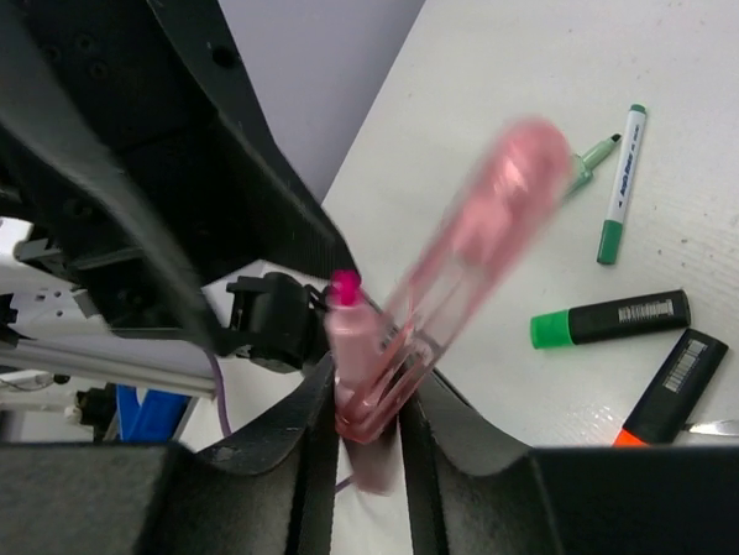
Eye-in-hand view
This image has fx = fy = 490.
From the viewpoint of this photo, the point at column 132, row 273 is 15.1 centimetres away.
The segment joining the green highlighter @ column 609, row 319 and the point at column 368, row 450 has a length of 25.9 centimetres.
From where the picture was taken, the green highlighter @ column 609, row 319 is about 31.9 centimetres away.
The estimated distance from the point at column 422, row 122 to the point at column 132, row 273 is 48.9 centimetres.
Relative to the camera, the point at column 368, row 450 sits at a depth of 11.6 centimetres.
From where the picture was taken, the point at column 577, row 399 is about 33.3 centimetres away.
The distance of the point at column 206, row 74 from the point at column 362, row 188 is about 51.2 centimetres.
As the crow flies, the point at column 171, row 137 to the point at column 577, row 399 is 30.3 centimetres.
